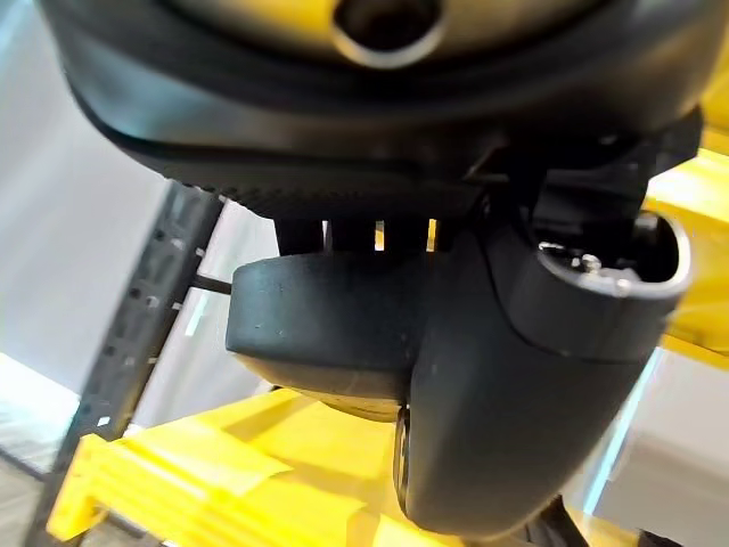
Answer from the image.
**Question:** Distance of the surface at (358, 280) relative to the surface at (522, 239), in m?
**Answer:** 0.044 m.

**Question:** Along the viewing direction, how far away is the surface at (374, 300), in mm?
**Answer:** 88 mm.

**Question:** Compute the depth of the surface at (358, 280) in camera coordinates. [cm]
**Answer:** 9.0 cm.

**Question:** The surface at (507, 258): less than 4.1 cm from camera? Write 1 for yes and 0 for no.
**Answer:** 0

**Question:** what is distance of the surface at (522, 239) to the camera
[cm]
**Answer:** 5.7 cm.

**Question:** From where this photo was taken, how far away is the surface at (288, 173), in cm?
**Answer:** 6.0 cm.

